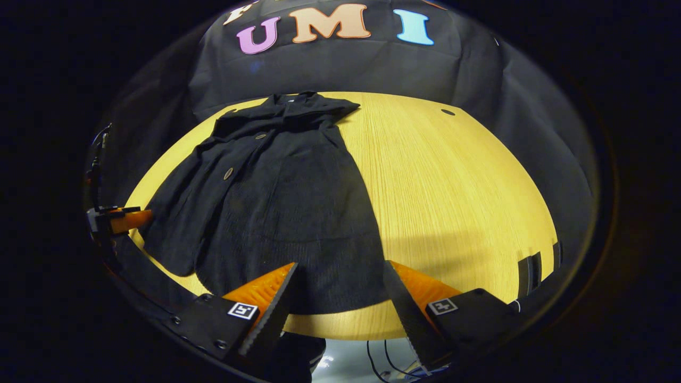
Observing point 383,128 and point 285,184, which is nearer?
point 285,184

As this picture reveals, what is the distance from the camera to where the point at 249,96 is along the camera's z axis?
0.72 metres

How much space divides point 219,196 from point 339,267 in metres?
0.19

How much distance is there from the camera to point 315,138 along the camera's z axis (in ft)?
0.99

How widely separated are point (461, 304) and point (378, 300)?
3.47 inches

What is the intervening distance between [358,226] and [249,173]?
18.3cm

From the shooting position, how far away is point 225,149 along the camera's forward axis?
0.29 metres

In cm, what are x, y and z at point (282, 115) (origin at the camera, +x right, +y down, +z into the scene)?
(-11.5, -22.2, 31.1)

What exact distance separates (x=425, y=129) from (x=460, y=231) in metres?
0.30

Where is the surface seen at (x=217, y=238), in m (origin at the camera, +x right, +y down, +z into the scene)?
(-0.139, 0.039, 0.167)

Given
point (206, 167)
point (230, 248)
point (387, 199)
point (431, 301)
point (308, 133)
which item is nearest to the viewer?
point (431, 301)

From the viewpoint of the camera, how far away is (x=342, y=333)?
0.381 ft

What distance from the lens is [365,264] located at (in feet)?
0.51

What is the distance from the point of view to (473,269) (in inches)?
5.53

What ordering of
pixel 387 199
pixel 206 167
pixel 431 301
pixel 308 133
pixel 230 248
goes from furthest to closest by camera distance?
pixel 308 133, pixel 206 167, pixel 387 199, pixel 230 248, pixel 431 301

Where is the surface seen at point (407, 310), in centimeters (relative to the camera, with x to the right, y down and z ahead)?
(4.4, 7.3, 8.6)

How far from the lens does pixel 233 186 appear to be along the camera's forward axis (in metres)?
0.22

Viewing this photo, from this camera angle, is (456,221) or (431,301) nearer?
(431,301)

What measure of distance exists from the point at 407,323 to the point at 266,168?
0.27m

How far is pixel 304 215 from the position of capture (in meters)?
0.19

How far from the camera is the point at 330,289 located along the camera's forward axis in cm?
14.2

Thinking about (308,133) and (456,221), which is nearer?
(456,221)

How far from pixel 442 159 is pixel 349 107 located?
26.7 centimetres
